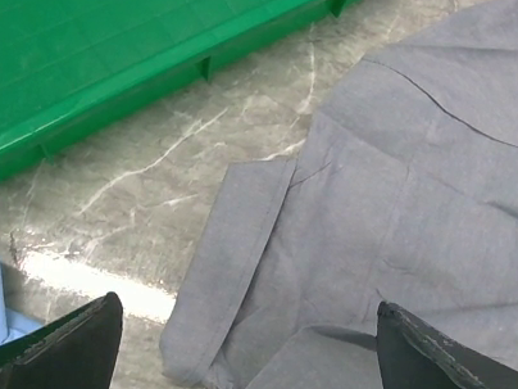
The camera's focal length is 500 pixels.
Input: Once the photo is flipped top to bottom, which side of the frame holds the grey cloth near (439, 193), right or left?
Output: right
Input: To drag the grey cloth near (439, 193) toward the middle of the image, which side of it do you hold, left or right?
Output: left
